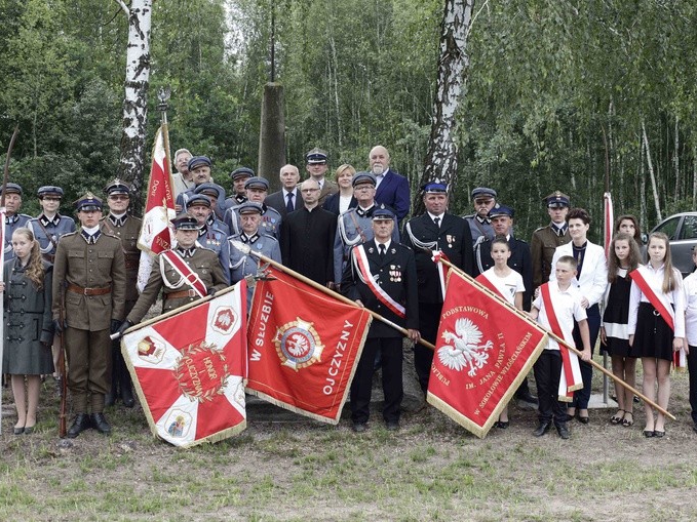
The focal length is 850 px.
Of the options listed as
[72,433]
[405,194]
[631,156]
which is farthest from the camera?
[631,156]

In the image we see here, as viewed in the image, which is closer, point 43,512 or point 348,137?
point 43,512

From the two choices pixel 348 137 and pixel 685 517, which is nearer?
pixel 685 517

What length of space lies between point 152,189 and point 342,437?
2722 mm

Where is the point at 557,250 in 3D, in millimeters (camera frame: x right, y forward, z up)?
(1835, 7410, 90)

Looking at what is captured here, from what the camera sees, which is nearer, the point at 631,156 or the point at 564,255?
the point at 564,255

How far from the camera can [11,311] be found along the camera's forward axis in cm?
690

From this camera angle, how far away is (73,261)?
6825 millimetres

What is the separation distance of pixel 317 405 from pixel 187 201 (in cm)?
206

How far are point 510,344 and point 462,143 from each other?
269 centimetres

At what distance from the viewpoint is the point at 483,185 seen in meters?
25.1

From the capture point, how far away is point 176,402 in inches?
260

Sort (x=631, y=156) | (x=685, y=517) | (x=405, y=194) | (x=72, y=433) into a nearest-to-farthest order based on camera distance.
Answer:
(x=685, y=517) → (x=72, y=433) → (x=405, y=194) → (x=631, y=156)

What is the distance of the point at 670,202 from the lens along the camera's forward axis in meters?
26.8

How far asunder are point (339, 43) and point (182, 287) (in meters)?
28.2

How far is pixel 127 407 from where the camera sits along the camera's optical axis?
7.61m

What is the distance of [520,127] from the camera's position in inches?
923

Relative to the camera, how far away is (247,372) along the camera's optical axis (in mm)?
6892

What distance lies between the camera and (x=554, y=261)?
732 centimetres

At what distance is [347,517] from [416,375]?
3.37 m

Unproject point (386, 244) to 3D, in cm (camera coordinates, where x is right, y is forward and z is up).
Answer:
(32, 715, 14)

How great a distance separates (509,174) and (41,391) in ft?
62.6

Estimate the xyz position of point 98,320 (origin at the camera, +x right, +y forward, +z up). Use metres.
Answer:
(-2.01, 6.82, -0.48)
